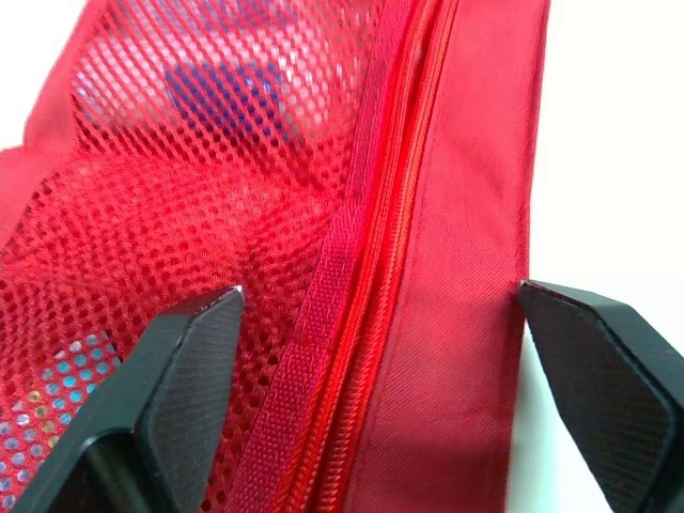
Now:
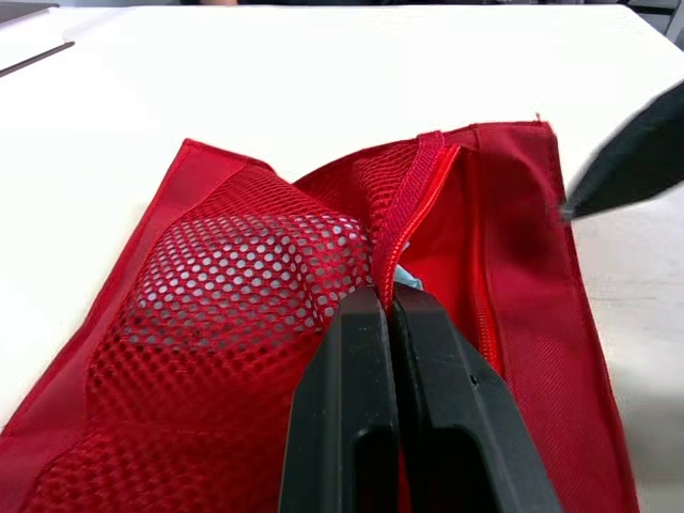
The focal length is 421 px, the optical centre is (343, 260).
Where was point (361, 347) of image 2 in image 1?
on the gripper
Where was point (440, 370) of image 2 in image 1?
on the gripper
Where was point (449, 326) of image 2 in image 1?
on the gripper
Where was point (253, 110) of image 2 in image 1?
out of view
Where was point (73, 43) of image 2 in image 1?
out of view
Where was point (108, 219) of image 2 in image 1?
out of view
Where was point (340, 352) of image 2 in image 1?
on the gripper
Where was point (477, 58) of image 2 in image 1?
out of view
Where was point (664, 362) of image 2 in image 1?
out of view
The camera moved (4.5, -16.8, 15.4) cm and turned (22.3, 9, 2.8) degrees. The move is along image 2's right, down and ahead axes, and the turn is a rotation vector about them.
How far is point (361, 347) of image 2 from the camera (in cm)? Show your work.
In image 1: it moves with the camera, so can't triangulate
Depth ≈ 6.6 cm
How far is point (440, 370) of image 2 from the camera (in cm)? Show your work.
In image 1: it moves with the camera, so can't triangulate
Depth ≈ 6.3 cm
